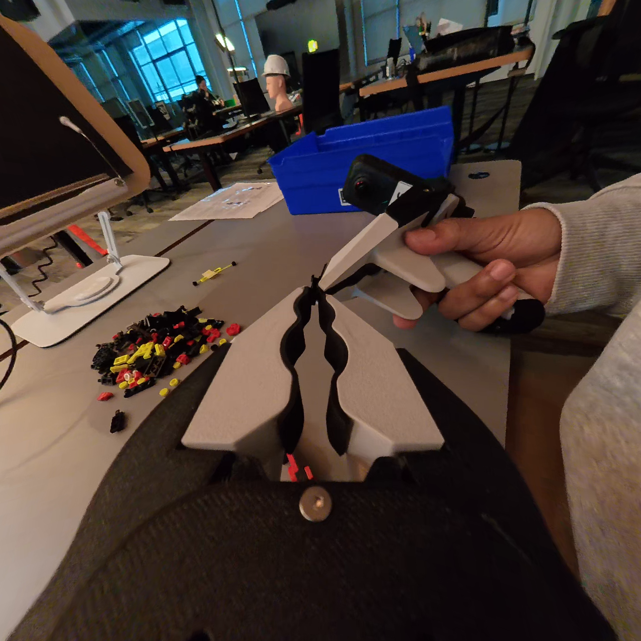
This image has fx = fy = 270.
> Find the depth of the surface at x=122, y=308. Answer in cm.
40.9
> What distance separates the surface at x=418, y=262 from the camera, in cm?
16.6
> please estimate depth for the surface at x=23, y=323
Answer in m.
0.431
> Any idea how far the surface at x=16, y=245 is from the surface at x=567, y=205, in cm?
54.1
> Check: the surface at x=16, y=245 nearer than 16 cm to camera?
no
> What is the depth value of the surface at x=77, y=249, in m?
1.648
